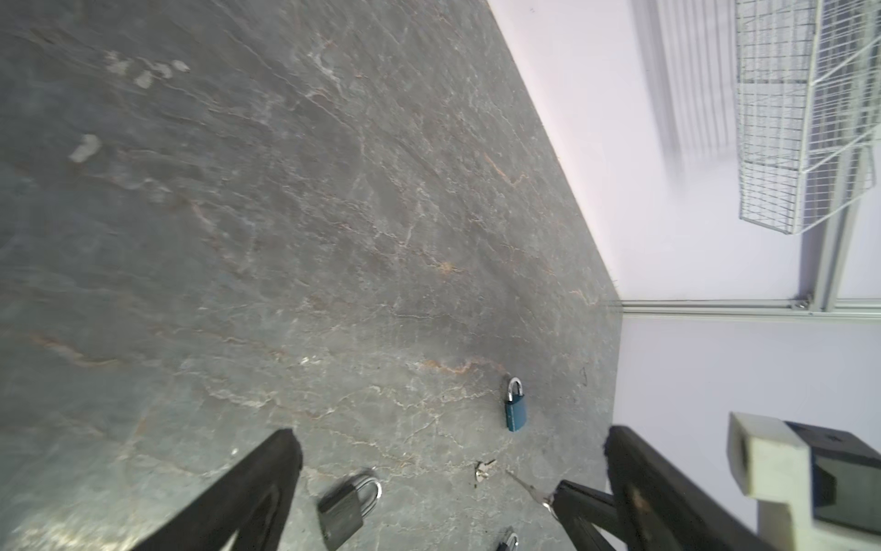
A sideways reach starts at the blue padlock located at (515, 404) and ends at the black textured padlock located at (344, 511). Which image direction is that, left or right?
left

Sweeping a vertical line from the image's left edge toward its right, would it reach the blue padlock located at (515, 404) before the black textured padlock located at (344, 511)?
no

